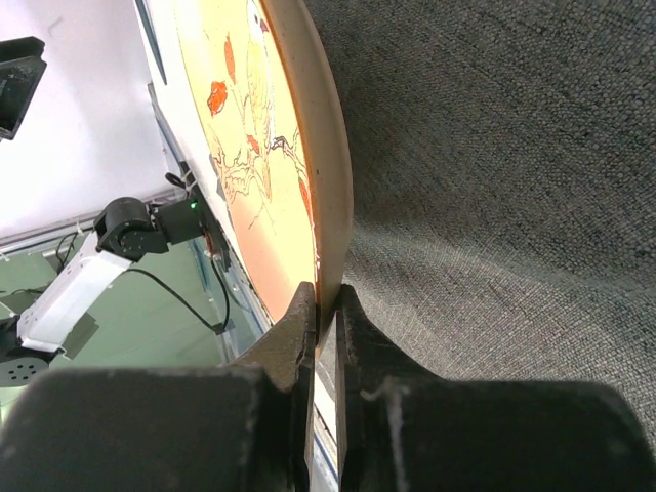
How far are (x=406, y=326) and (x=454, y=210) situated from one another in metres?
0.079

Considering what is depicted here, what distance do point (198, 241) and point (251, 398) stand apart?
2.993ft

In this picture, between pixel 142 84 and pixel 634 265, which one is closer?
pixel 634 265

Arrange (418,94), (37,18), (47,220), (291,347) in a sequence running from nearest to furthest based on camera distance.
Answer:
(291,347) → (418,94) → (37,18) → (47,220)

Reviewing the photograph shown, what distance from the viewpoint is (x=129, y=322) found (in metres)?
1.667

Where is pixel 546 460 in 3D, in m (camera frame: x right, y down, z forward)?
(0.016, 0.016, 0.030)

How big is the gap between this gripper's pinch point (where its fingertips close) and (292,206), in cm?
5.0

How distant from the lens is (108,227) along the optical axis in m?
0.568

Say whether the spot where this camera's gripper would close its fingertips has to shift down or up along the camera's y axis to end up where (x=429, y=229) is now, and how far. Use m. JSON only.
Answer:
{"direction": "up", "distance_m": 0.023}

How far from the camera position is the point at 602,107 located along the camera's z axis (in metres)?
0.090

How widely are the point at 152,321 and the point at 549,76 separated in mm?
1876

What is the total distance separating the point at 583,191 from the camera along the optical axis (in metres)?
0.100

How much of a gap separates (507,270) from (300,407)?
87 millimetres

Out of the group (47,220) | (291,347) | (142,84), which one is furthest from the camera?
(47,220)

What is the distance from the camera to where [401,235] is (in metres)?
0.177

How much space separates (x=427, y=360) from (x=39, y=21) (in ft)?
2.509

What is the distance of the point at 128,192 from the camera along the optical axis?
92.6 centimetres

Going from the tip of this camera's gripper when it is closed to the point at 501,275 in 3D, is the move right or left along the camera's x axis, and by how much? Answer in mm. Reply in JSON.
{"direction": "right", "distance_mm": 59}

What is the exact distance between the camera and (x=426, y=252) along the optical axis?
0.166 metres

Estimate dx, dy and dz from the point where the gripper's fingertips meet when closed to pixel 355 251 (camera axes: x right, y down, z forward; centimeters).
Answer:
(1.5, -1.4, 7.3)

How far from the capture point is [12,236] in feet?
2.807

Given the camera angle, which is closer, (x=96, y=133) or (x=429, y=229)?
(x=429, y=229)

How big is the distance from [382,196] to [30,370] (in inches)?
26.06

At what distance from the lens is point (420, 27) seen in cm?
12.8

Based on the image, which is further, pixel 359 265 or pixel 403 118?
pixel 359 265

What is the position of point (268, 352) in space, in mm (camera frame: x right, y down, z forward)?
(-14, 23, 85)

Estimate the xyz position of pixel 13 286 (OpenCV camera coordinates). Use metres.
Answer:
(-0.727, 0.093, 0.907)
